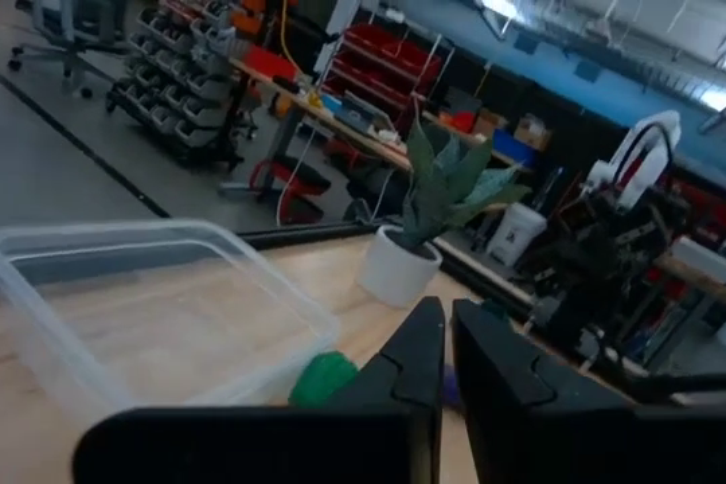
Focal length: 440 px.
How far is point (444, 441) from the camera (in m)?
0.383
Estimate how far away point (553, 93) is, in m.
4.615
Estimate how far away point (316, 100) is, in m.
2.769
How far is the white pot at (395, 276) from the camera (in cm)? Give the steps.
Physical size ≈ 8.9 cm
Edges: (367, 251), (426, 284)
Size in pixels = sqrt((426 - 367)^2 + (284 - 251)^2) = 68 px
Distance = focal length * physical size / size in pixels = 440 * 8.9 / 68 = 57.6 cm
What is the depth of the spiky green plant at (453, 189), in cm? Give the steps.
Physical size ≈ 13.7 cm
Edges: (410, 185), (521, 196)
Size in pixels = sqrt((521 - 410)^2 + (196 - 185)^2) = 112 px
Distance = focal length * physical size / size in pixels = 440 * 13.7 / 112 = 53.8 cm
